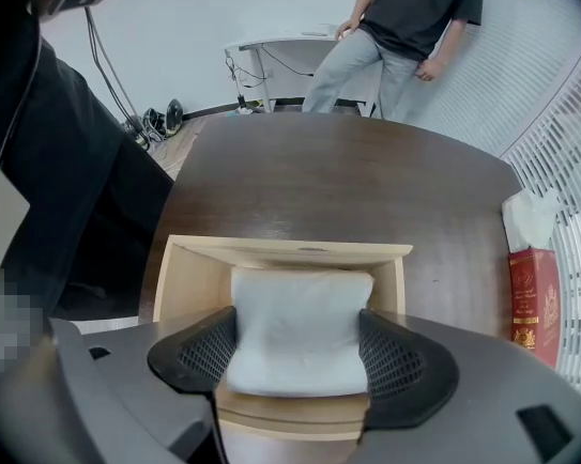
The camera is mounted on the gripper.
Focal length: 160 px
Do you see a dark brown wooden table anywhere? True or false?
True
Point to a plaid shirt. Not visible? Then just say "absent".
absent
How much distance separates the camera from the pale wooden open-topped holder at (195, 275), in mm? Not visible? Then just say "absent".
117mm
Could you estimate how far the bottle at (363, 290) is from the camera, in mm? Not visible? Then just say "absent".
absent
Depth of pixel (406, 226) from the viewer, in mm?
168mm
